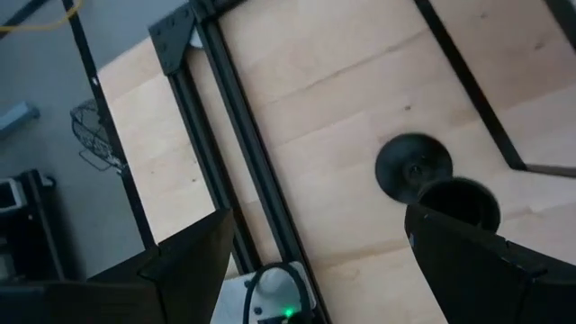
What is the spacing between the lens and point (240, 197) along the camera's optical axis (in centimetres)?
33.3

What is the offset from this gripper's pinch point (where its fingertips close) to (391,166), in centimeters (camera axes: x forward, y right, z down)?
(17.1, 8.7, -1.8)

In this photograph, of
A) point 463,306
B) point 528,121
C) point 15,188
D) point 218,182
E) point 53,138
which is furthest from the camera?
point 53,138

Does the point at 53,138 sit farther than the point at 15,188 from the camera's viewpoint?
Yes

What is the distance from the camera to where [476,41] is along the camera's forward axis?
252 millimetres

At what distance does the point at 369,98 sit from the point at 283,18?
0.124 metres

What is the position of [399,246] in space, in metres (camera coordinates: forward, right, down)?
(0.288, 0.108, 0.080)

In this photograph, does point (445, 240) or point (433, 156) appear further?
point (433, 156)

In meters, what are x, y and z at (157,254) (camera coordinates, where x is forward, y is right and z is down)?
(0.070, -0.032, 0.022)

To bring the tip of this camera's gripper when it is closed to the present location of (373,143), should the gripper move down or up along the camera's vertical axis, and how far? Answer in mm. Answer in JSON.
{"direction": "up", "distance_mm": 40}

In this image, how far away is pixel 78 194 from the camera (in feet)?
4.601

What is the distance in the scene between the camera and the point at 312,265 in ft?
1.039

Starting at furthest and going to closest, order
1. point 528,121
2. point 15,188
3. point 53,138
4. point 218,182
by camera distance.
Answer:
point 53,138, point 15,188, point 218,182, point 528,121

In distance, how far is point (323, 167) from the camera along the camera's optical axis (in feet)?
0.998

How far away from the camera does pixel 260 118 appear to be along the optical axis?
1.054ft

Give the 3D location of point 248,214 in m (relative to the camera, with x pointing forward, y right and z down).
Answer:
(0.331, -0.047, 0.056)

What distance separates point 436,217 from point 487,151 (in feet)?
0.695

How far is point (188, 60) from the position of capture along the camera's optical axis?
338 mm

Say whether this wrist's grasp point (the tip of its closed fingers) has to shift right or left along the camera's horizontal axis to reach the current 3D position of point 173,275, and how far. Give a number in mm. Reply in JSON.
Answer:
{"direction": "left", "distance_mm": 36}

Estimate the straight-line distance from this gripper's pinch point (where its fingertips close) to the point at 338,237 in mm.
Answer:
208

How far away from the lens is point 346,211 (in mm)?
301

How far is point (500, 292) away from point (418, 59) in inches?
9.80

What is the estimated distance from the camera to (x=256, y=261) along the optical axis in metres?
0.323

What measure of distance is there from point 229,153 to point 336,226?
143 mm

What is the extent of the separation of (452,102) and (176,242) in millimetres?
267

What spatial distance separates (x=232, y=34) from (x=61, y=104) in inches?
65.73

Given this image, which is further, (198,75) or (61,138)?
(61,138)
